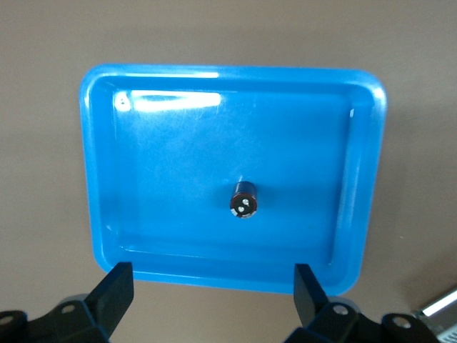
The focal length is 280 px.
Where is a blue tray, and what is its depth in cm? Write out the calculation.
Pixel: (173, 133)
Opposite edges: (87, 174), (374, 183)
Span in pixels = sqrt((374 - 87)^2 + (183 - 174)^2) = 287 px
Real span: about 33.4 cm
Distance = focal length * real span / span in pixels = 280 * 33.4 / 287 = 32.6 cm
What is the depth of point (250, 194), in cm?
30.8
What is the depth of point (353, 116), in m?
0.31
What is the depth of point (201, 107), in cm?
32.9
